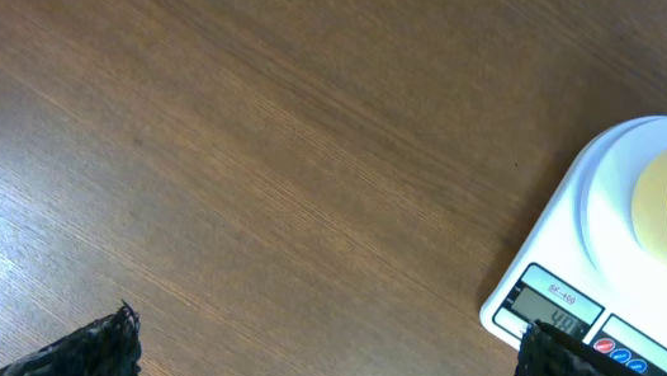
[INFO] jaw tip to the scale at <585, 283> distance (centimetres): 28.5
